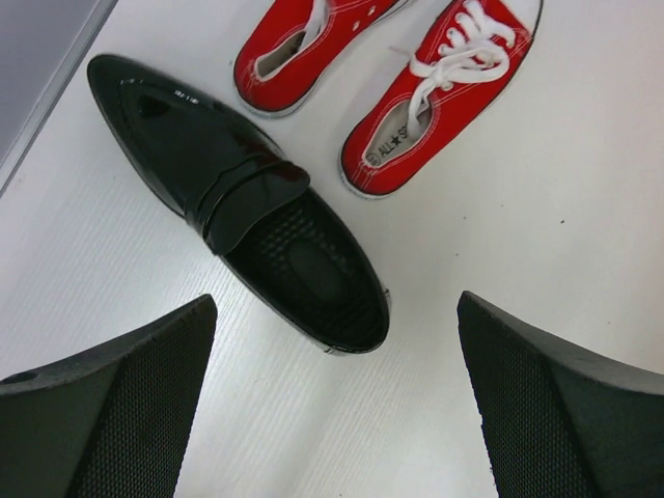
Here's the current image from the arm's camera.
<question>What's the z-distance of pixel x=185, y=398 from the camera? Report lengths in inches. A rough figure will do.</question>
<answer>5 in.</answer>
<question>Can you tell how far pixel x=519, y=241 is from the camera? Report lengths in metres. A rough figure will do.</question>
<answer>0.38 m.</answer>
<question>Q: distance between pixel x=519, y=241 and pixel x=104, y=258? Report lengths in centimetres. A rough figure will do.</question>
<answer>37 cm.</answer>
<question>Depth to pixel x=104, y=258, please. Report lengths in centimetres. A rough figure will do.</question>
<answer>34 cm.</answer>
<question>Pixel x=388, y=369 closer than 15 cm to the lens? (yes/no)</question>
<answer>No.</answer>
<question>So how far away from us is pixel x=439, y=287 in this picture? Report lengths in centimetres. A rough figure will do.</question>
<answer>37 cm.</answer>
